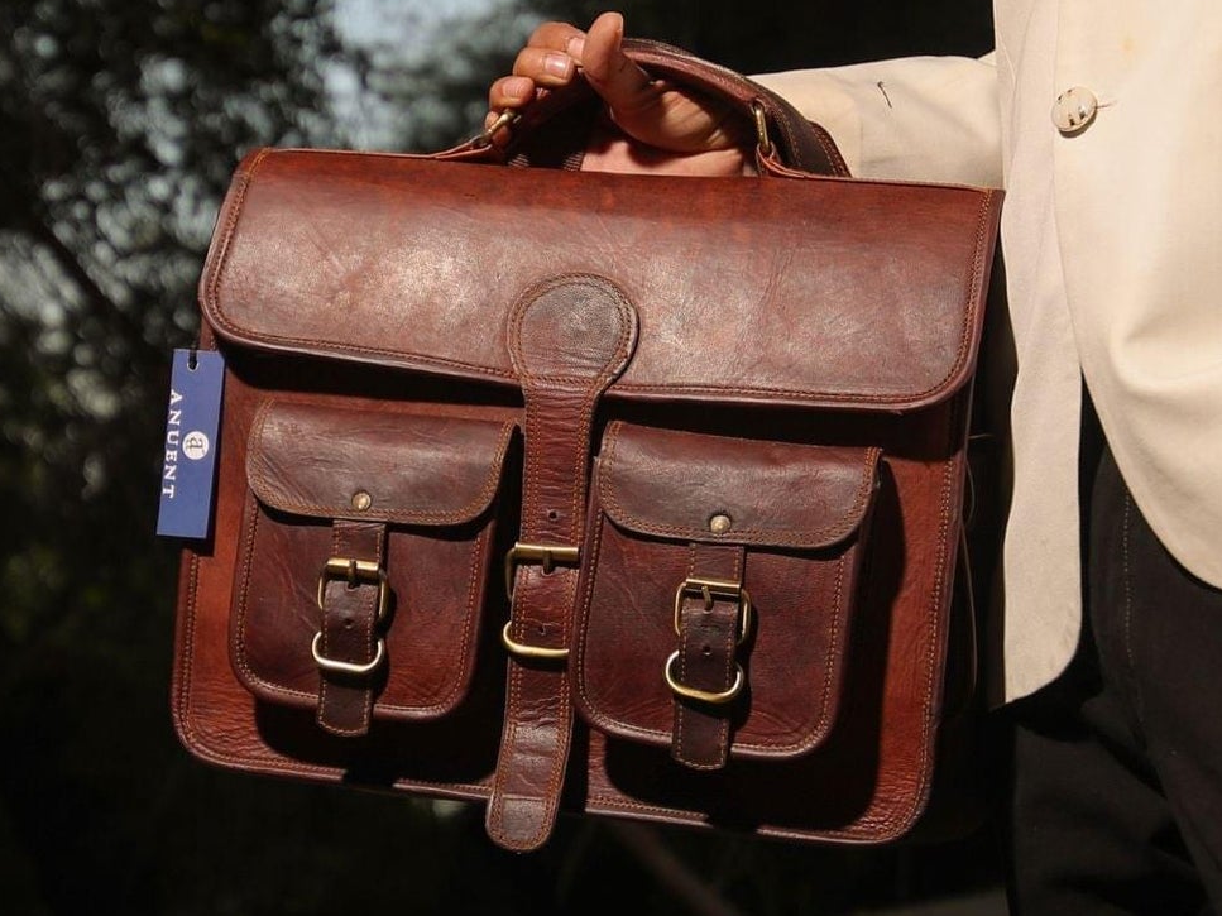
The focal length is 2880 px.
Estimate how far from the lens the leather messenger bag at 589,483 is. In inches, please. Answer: Approximately 51.9 in.
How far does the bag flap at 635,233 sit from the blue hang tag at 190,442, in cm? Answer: Approximately 24.1 cm.
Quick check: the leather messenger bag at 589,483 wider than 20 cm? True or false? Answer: True.
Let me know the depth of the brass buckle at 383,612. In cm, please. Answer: Approximately 132.1 cm.
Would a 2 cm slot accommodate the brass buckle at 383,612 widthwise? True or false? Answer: False.
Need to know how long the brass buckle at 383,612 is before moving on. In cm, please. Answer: Approximately 5.5 cm.
